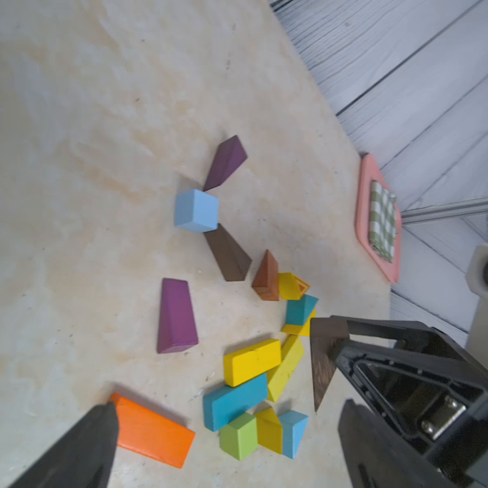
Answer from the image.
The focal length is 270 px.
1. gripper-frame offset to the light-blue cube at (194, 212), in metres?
left: 0.024, up: 0.011 and forward: 0.177
